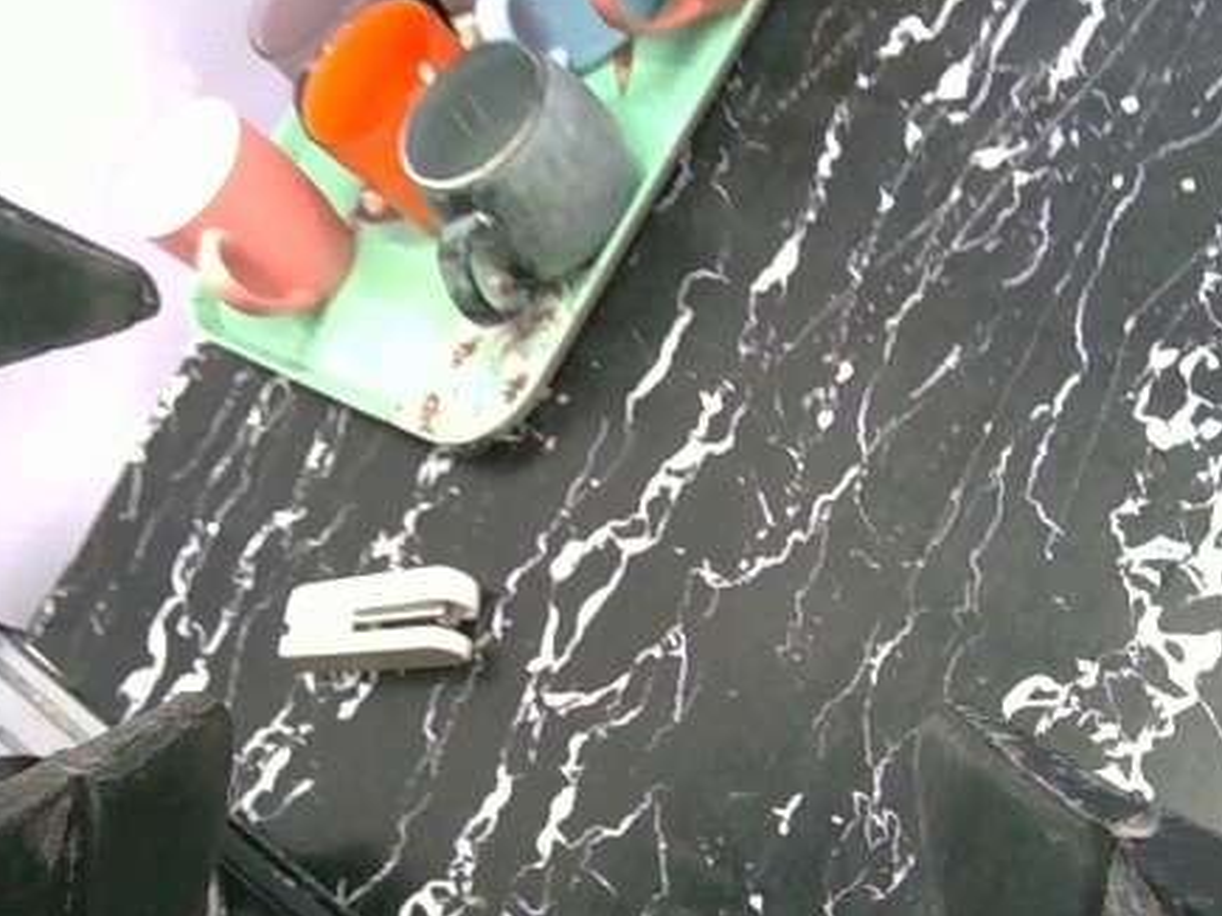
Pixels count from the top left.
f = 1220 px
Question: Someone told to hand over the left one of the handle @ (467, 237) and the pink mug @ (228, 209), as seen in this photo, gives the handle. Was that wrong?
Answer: Yes

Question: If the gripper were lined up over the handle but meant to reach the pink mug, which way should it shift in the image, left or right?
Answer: Left

